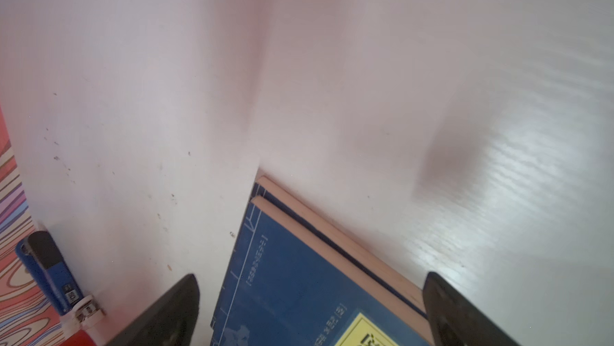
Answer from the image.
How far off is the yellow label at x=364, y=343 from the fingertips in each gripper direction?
Right: 3.1 centimetres, then down: 7.3 centimetres, then forward: 1.7 centimetres

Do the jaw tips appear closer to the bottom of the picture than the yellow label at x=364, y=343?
No

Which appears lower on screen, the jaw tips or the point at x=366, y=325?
The point at x=366, y=325

